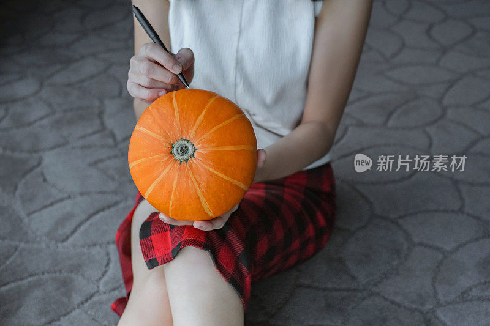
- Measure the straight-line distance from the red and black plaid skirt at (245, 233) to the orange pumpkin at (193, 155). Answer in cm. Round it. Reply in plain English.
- It's about 24 cm.
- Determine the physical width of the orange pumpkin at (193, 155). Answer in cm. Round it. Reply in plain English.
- Close to 18 cm.
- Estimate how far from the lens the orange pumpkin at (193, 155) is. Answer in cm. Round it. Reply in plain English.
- 96 cm or so.
